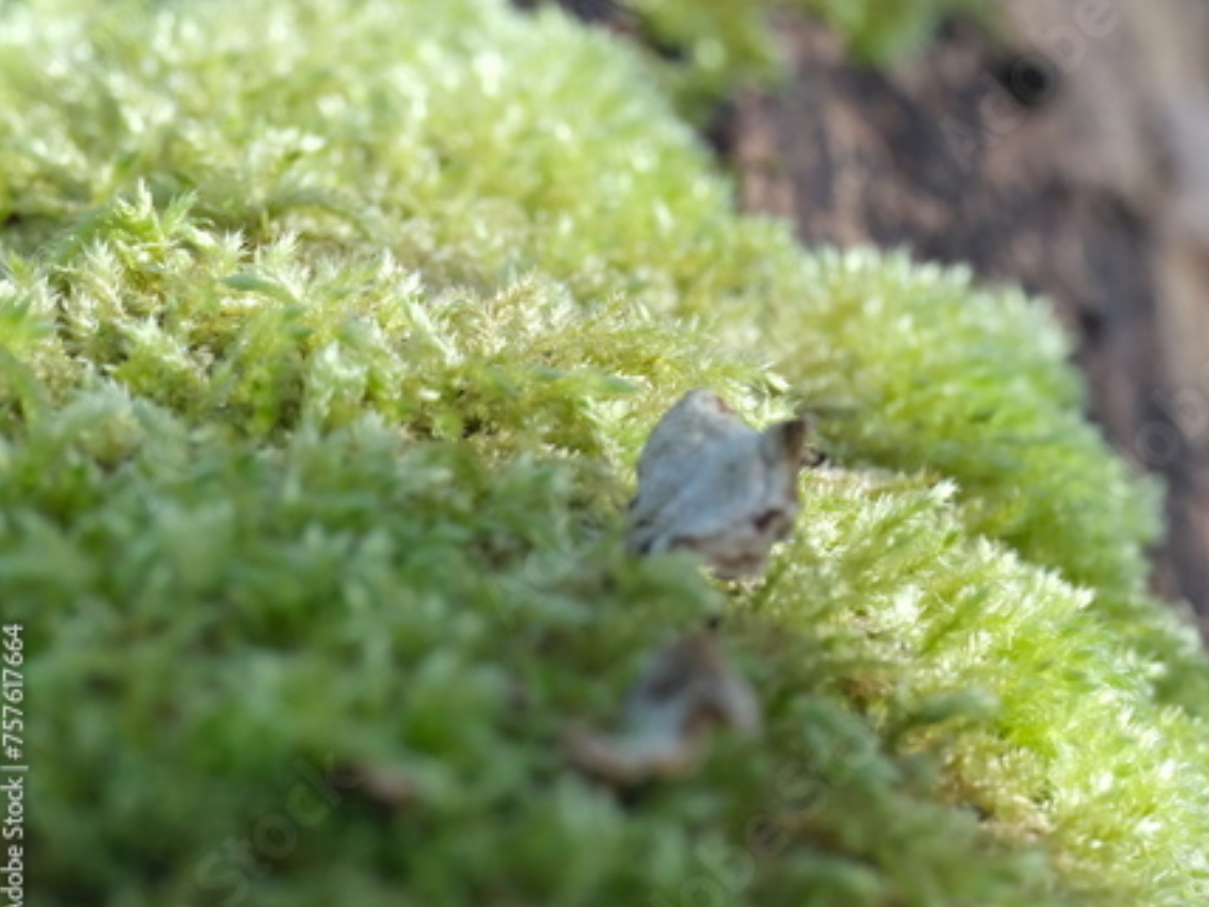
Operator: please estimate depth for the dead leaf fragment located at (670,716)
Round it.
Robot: 18 cm
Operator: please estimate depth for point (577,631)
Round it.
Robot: 19 cm
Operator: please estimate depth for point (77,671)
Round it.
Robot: 18 cm
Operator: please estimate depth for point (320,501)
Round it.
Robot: 20 cm
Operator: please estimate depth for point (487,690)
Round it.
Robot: 18 cm
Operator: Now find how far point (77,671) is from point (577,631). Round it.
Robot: 4 cm
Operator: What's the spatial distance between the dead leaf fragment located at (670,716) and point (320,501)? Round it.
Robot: 4 cm
